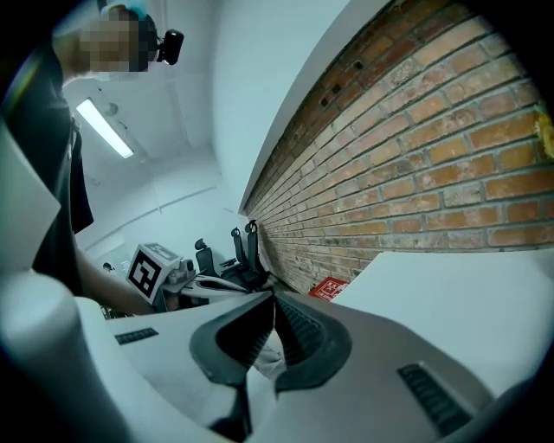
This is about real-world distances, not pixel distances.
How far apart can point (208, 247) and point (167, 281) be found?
2.385 m

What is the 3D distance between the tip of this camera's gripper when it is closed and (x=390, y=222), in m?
0.471

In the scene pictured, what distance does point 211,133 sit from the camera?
1.960 meters

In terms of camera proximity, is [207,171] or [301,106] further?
[207,171]

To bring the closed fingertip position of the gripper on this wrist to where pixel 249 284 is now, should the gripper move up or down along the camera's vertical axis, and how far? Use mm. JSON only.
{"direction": "down", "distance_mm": 702}

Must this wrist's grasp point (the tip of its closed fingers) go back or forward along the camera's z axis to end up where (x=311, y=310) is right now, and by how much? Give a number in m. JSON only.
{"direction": "back", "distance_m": 0.031}

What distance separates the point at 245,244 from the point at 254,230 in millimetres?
732

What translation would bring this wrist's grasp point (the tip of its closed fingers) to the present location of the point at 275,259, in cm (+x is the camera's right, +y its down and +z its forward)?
(-2.0, 45.0, 168.1)

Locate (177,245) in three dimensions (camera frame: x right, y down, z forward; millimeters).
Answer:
(-1831, 406, 2046)

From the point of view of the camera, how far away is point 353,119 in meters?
0.336

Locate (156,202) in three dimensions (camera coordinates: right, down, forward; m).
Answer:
(-2.318, -0.406, 1.951)

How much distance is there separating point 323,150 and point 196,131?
2550 mm

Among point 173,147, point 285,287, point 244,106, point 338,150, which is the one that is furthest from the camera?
point 173,147

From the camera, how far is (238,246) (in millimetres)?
2194

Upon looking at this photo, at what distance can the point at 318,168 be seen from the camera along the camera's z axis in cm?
57.6

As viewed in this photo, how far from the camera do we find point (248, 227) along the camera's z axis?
5.620 ft

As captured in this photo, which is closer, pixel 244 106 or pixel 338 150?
pixel 338 150

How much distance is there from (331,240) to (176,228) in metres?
2.570

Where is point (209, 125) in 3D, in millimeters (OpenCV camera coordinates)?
(-1228, -1762, 1858)

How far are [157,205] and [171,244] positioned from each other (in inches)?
31.45

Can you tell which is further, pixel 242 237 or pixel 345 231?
pixel 242 237

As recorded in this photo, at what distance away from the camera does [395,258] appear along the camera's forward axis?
13.44 inches

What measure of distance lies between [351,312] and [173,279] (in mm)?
219

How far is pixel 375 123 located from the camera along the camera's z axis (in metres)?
0.284

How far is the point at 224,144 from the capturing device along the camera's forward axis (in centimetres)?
140.2

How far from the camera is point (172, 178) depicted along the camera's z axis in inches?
82.05

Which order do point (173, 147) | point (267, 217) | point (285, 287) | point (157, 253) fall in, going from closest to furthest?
point (157, 253), point (267, 217), point (285, 287), point (173, 147)
